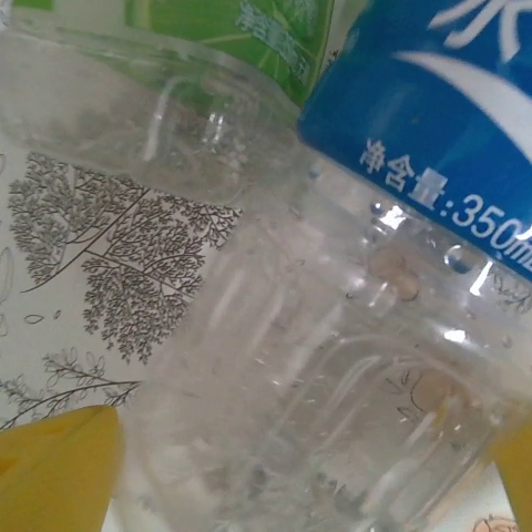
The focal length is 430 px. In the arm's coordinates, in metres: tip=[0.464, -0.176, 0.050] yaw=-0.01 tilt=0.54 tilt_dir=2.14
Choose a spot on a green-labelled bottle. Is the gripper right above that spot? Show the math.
Green-labelled bottle: at (229, 33)
Where the gripper would land: (336, 390)
Gap right in the picture ~ -0.004 m
Gap up in the picture ~ 0.073 m
Picture right, in the arm's axes = (cos(yaw), sin(yaw)) = (cos(-0.01), sin(-0.01)) = (1.000, -0.010)
Picture up, in the arm's axes = (-sin(yaw), cos(yaw)) = (0.010, 1.000)
Move = gap right * picture right + gap up * picture up = -0.004 * (1.000, -0.010) + 0.073 * (0.010, 1.000) = (-0.003, 0.073) m
Goal = tip + move = (0.464, -0.176) + (-0.003, 0.073) = (0.461, -0.103) m
Length of the move = sqrt((-0.003)**2 + 0.073**2) = 0.073 m
Lined up (within 0.02 m)? 0.073 >= 0.02, so no
